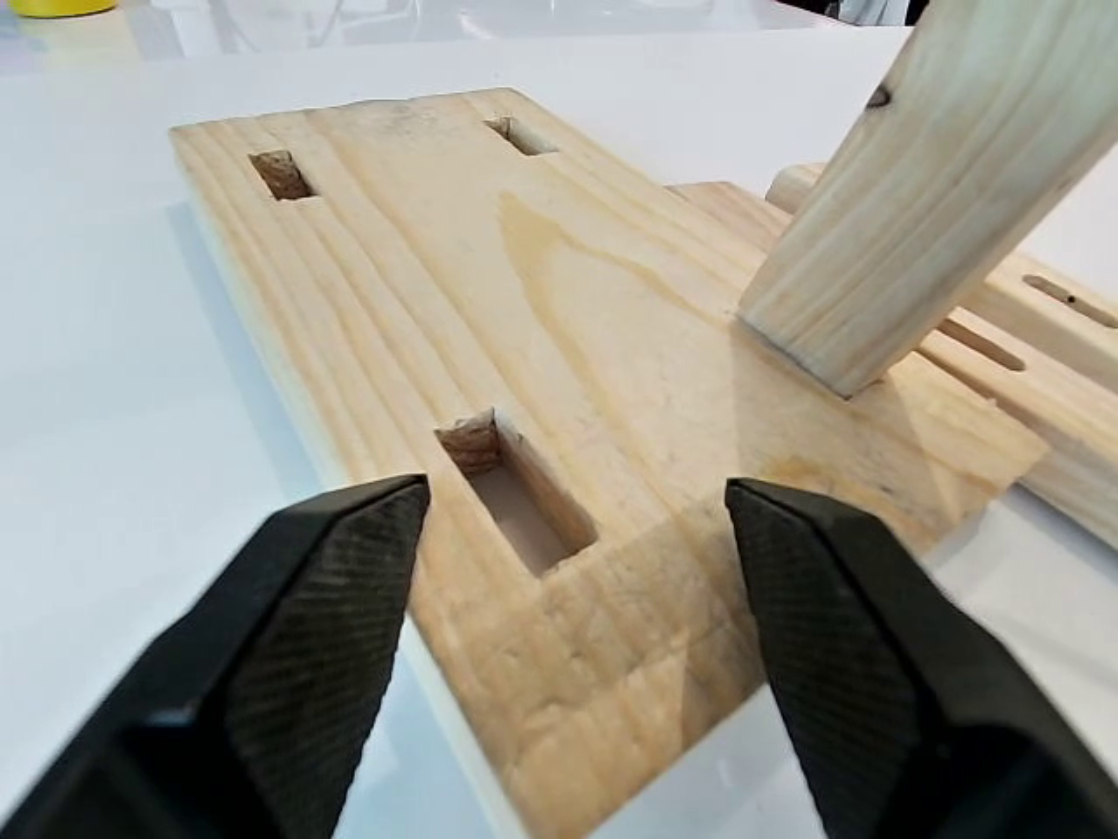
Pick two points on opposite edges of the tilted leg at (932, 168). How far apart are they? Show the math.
Physical span: about 4.2 cm
Endpoints: (858, 120), (1030, 231)
Apparent span = sqrt((1030 - 858)^2 + (231 - 120)^2) = 205 px
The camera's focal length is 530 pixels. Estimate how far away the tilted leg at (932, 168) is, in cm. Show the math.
Depth = focal length * physical span / apparent span = 530 * 4.2 / 205 = 10.9 cm
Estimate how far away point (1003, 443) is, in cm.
12.7
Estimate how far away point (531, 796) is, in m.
0.079
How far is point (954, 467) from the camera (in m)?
0.120
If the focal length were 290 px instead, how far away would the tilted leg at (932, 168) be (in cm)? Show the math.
Depth = focal length * physical span / apparent span = 290 * 4.2 / 205 = 5.9 cm
